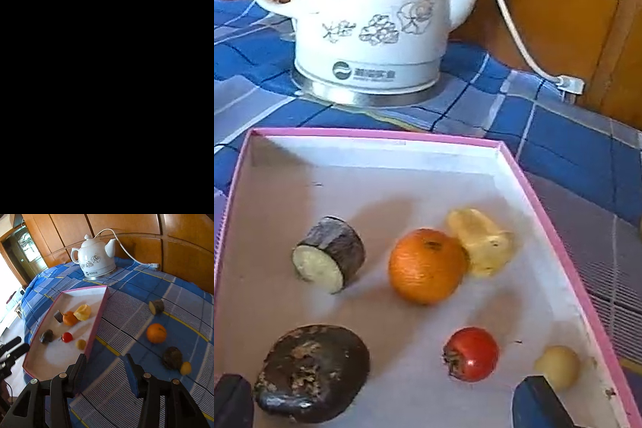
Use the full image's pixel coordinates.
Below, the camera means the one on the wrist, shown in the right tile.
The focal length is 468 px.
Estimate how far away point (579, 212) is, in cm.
34.6
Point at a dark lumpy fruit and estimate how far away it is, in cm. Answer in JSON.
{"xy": [314, 372], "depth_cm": 18.2}
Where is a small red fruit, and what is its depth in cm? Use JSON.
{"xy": [471, 353], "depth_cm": 20.8}
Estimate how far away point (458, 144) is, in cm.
33.4
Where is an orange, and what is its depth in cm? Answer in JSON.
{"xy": [428, 265], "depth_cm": 23.2}
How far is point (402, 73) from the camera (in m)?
0.406
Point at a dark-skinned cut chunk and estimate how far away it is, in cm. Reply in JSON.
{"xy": [330, 254], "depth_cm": 23.3}
